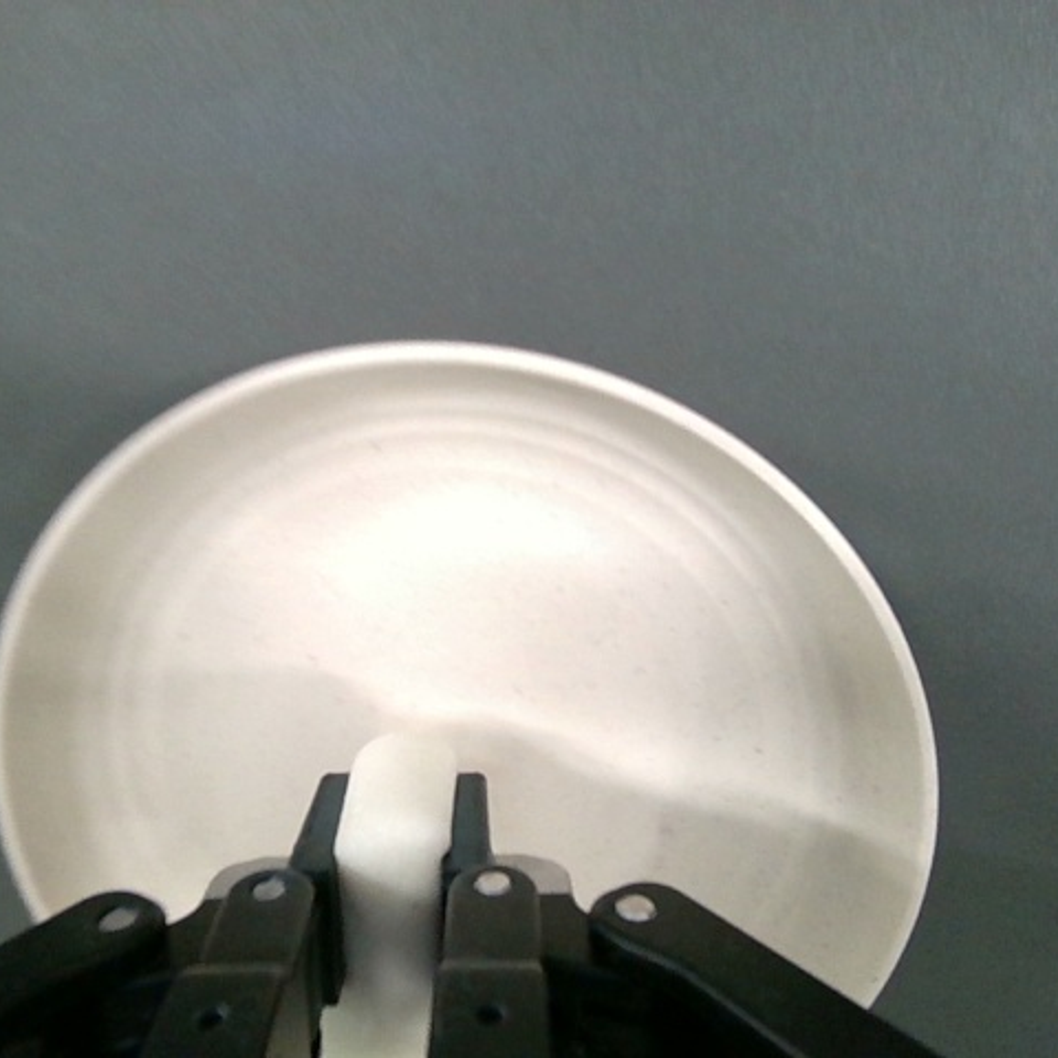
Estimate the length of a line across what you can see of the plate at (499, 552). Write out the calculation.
Physical size ≈ 18.8 cm
Edge pixels: (7, 604), (923, 700)
Size in the image = √((923 - 7)² + (700 - 604)²) = 921 px
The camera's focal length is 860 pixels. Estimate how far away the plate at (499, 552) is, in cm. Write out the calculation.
Depth = focal length · physical size / size in the image = 860 · 18.8 / 921 = 17.6 cm
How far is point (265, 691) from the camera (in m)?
0.19
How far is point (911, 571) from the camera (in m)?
0.17
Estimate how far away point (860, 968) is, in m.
0.18
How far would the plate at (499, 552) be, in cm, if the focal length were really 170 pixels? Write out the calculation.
Depth = focal length · physical size / size in the image = 170 · 18.8 / 921 = 3.5 cm
